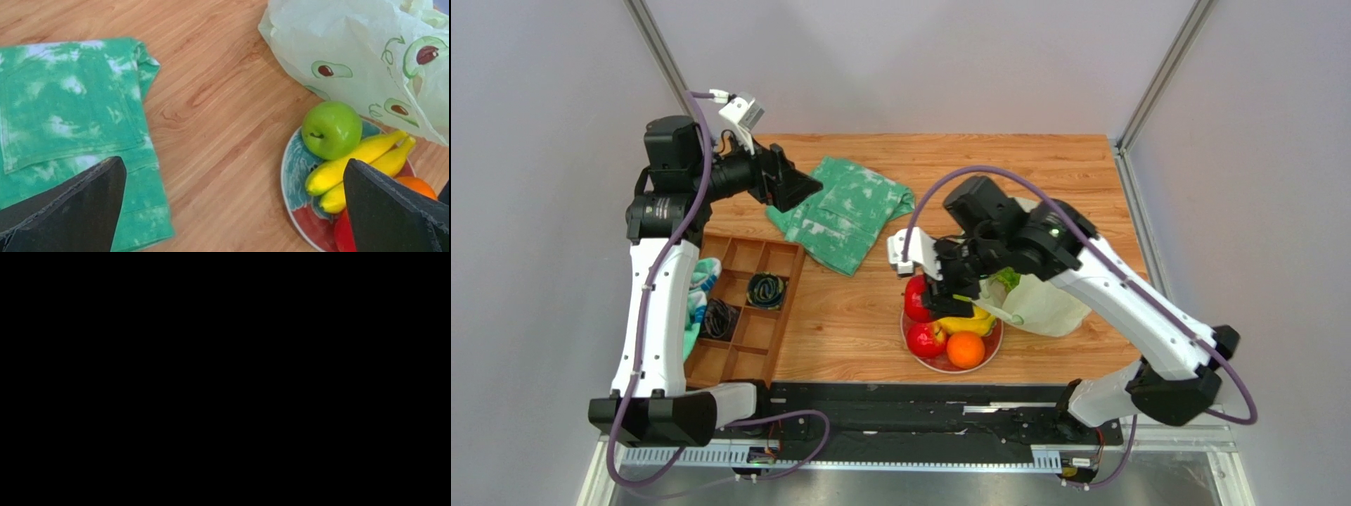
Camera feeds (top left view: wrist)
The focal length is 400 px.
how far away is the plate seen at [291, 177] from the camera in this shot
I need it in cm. 54.7 centimetres
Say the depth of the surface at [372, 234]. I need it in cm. 11.8 centimetres
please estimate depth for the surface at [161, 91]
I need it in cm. 57.0 centimetres
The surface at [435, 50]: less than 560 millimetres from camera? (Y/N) Y
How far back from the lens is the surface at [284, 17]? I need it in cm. 52.2 centimetres
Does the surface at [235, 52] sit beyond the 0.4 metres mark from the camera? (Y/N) Y
